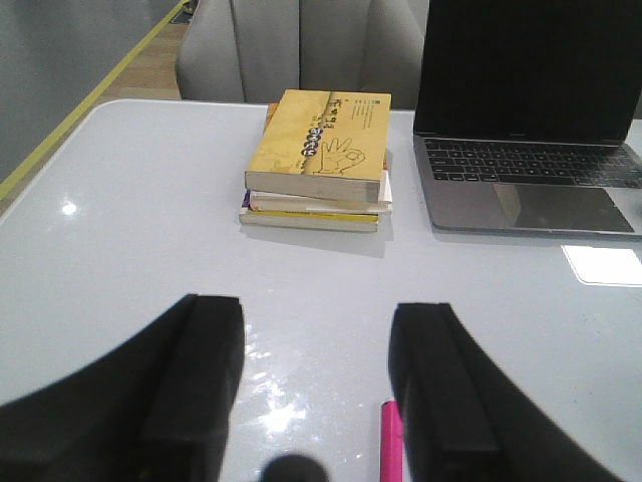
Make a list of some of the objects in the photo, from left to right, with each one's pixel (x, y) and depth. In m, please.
- gray chair: [231, 50], 0.966 m
- yellow book: [321, 145], 0.563 m
- pink marker: [391, 447], 0.344 m
- laptop: [525, 109], 0.687 m

